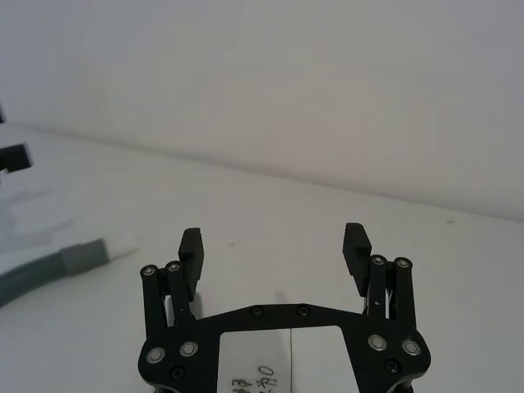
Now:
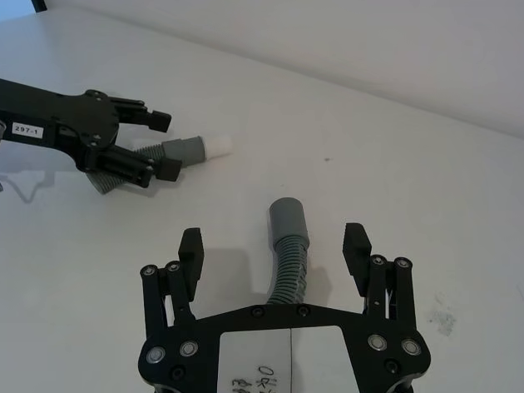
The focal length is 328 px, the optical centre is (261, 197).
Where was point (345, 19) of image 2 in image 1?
[235, 119]
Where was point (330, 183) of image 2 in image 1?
[227, 268]
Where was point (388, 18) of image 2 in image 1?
[269, 116]
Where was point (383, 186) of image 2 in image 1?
[277, 264]
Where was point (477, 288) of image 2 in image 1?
hidden
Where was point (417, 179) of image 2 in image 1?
[309, 253]
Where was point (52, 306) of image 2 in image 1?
out of view
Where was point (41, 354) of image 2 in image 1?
out of view
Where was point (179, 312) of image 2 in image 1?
on the gripper
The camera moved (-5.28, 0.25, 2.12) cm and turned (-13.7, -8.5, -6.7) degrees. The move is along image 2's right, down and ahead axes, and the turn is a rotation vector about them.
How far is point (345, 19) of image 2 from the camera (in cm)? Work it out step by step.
Match in image 1: (235, 119)
Lens distortion: small
Corrected for the turn = (235, 119) rotated by (13.7, 8.5, 6.7) degrees = (299, 29)
Shift in x = 299 - 345 = -46 px
Pixels from centre = 299 - 261 = 38 px
Depth = (focal length · move right - pixels from centre · move ahead) / shift = (328 · (-5.28) - 38 · 2.12) / (-46) = (-1731.84 - 80.56) / (-46) = -1812.4 / (-46) = 39.4 cm
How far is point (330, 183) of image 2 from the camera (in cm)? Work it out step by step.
Match in image 1: (227, 268)
Lens distortion: small
Corrected for the turn = (227, 268) rotated by (13.7, 8.5, 6.7) degrees = (273, 187)
Shift in x = 273 - 330 = -57 px
Pixels from centre = 273 - 261 = 12 px
Depth = (focal length · move right - pixels from centre · move ahead) / shift = (328 · (-5.28) - 12 · 2.12) / (-57) = (-1731.84 - 25.44) / (-57) = -1757.28 / (-57) = 30.8 cm
